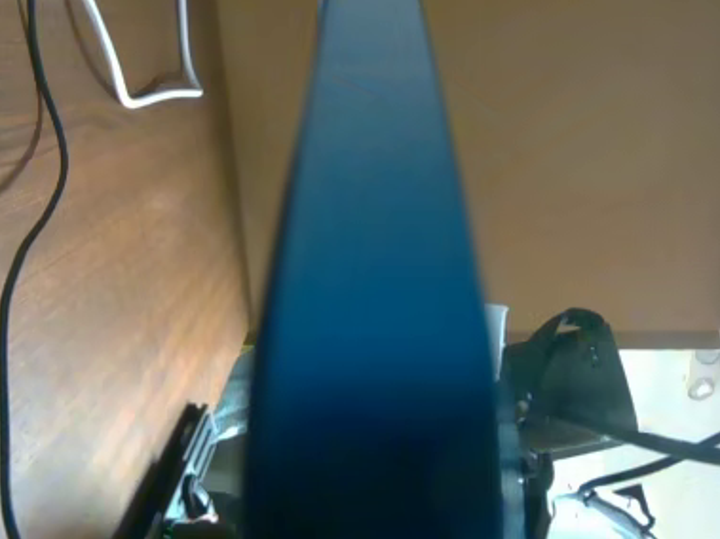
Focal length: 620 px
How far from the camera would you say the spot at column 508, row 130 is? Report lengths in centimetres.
Maybe 87.3 centimetres.
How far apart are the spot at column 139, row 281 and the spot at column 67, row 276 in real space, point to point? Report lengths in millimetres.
Around 130 millimetres, point to point.
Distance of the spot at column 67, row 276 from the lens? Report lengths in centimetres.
The spot at column 67, row 276 sits about 44.5 centimetres away.
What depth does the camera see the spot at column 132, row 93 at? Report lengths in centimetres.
About 57.2 centimetres.
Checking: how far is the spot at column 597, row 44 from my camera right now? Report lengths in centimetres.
I'd say 83.0 centimetres.
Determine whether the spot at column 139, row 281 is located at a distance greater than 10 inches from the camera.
Yes
